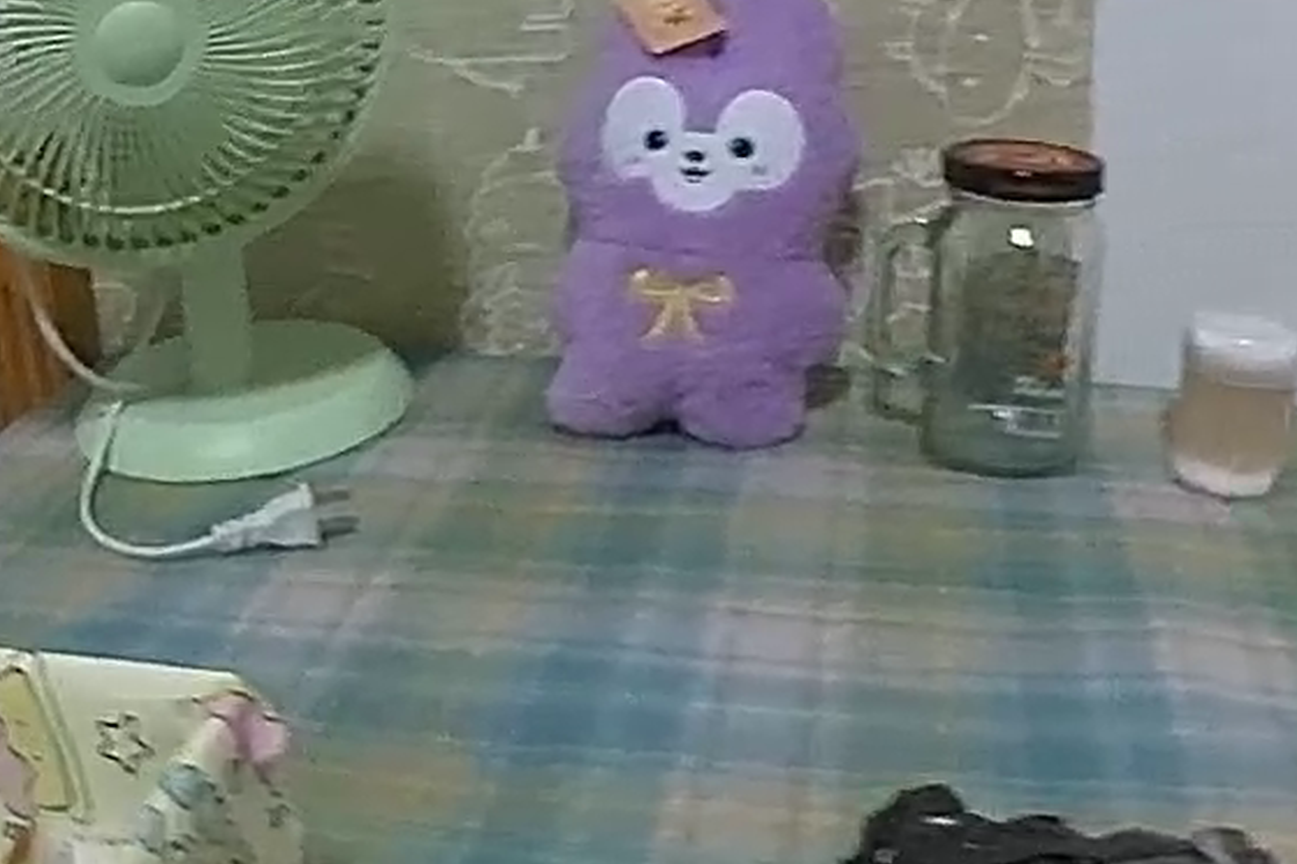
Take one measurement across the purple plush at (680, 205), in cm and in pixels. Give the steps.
Real size ≈ 12.2 cm
Edges: (570, 201), (836, 213)
Apparent size = √((836 − 570)² + (213 − 201)²) = 266 px
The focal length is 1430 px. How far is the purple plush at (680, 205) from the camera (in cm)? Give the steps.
Depth = focal length × real size / apparent size = 1430 × 12.2 / 266 = 65.6 cm
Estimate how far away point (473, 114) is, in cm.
71.2
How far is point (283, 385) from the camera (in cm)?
67.7
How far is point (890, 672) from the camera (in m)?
0.49
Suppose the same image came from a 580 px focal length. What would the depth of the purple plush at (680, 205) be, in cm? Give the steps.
Depth = focal length × real size / apparent size = 580 × 12.2 / 266 = 26.6 cm
